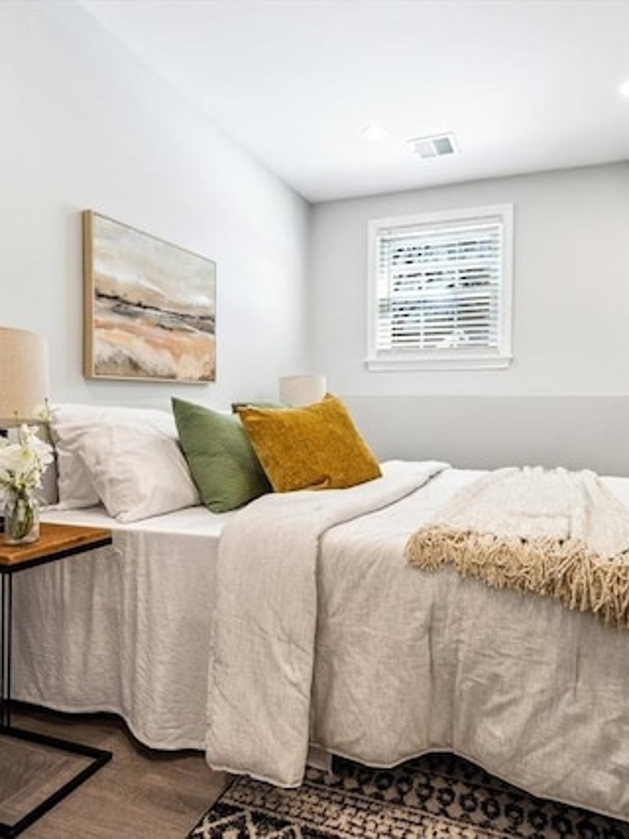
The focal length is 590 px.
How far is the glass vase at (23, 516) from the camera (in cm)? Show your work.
Opposite edges: (21, 495), (21, 544)
True size ≈ 12.3 cm
Size in pixels = 544 - 495 = 49 px
Distance from the camera = focal length * true size / size in pixels = 590 * 12.3 / 49 = 148.1 cm
